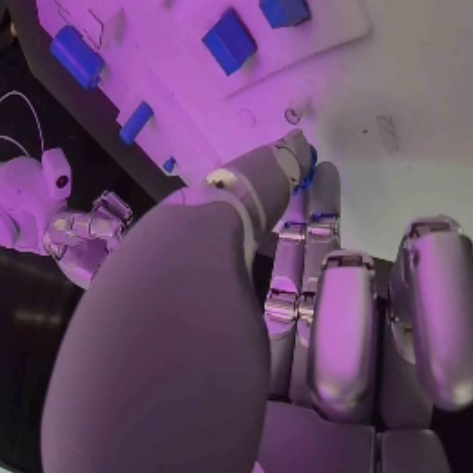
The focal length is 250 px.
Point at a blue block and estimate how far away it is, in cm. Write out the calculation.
Position in the image: (229, 38)
Endpoints: (217, 24), (243, 61)
Span in the image = √((243 − 217)² + (61 − 24)²) = 45 px
Real span ≈ 2.0 cm
Depth = focal length × real span ÷ span in the image = 250 × 2.0 ÷ 45 = 11.1 cm
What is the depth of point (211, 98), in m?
0.188
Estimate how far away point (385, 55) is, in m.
0.088
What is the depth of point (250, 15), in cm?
10.1
